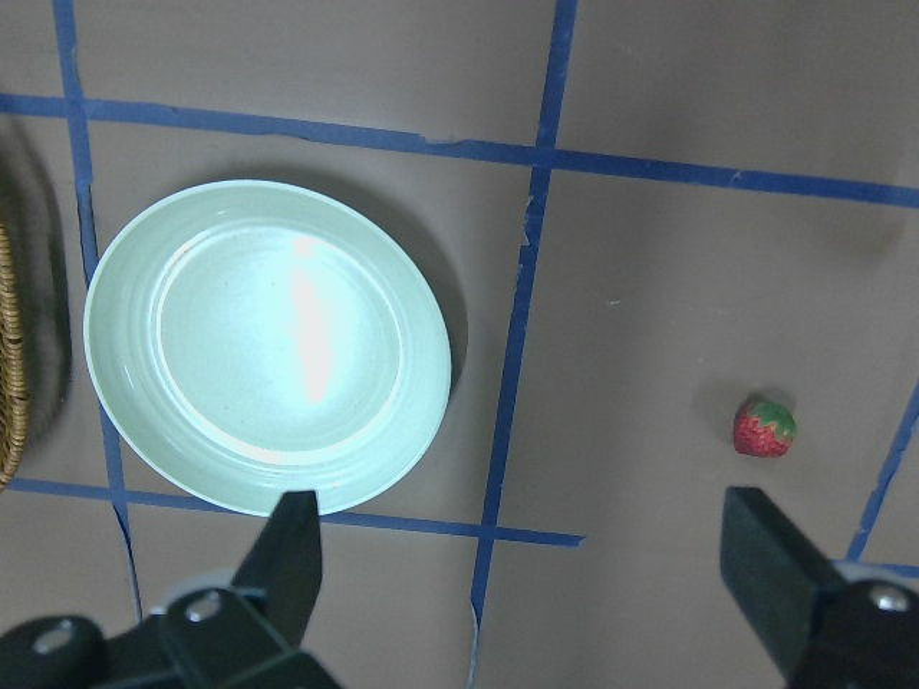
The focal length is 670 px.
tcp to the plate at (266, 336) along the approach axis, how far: That'd be 22 cm.
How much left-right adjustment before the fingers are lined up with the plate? Just about 13 cm left.
